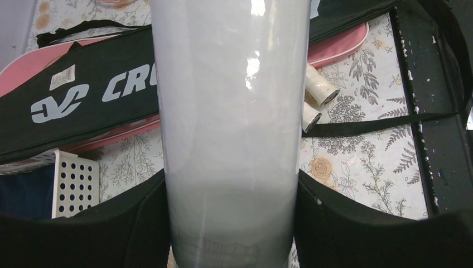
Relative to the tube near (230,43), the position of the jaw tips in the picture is lower.
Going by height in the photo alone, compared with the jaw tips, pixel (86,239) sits lower.
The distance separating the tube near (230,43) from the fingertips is 8.8 centimeters.
